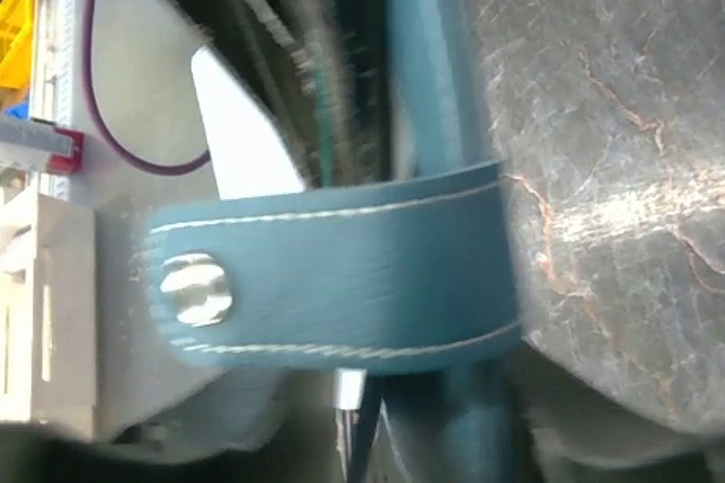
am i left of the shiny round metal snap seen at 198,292 no
